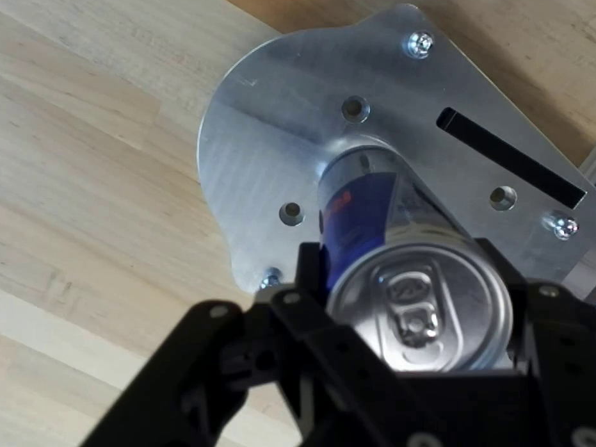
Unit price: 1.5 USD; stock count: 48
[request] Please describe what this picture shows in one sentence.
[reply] A black gripper is positioned around a silver and blue beverage can above a metal plate with holes, a slot and screws, which rests on a wooden surface.
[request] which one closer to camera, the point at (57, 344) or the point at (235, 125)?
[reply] The point at (235, 125) is closer to the camera.
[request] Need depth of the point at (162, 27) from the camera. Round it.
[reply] Its depth is about 26cm.
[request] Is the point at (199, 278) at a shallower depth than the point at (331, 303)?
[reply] no
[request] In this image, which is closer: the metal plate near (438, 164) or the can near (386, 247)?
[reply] The nearer one is the can.
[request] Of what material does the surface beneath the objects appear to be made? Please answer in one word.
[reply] Wood
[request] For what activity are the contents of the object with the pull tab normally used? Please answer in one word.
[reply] Drinking
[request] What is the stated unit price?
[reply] The stated unit price is 1.5 USD.
